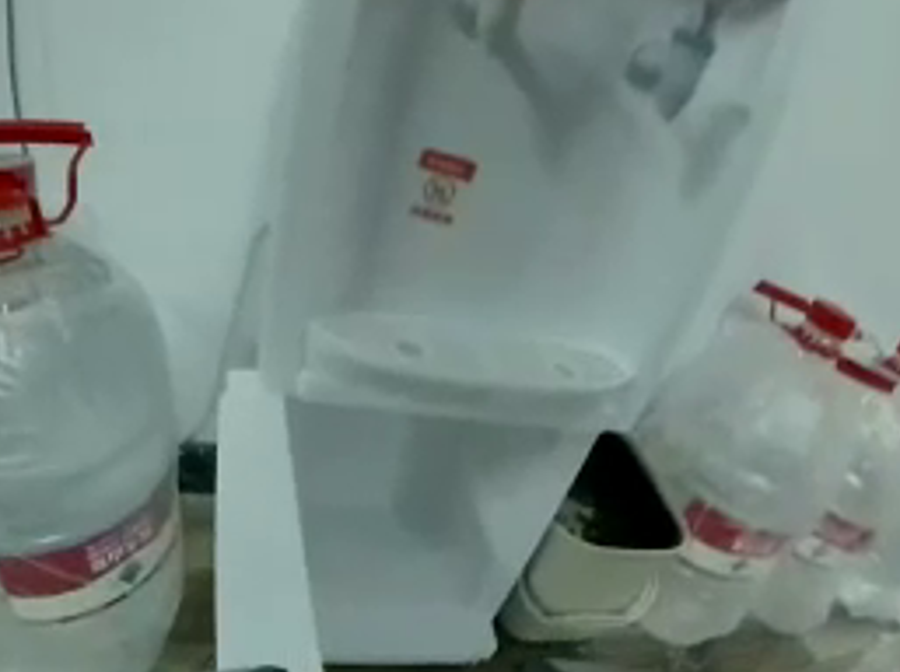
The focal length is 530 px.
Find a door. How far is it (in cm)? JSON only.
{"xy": [271, 614], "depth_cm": 22.1}
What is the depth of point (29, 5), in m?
0.361
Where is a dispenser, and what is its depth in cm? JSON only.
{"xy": [555, 57], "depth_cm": 27.0}
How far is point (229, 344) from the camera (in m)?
0.621
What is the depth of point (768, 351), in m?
0.577
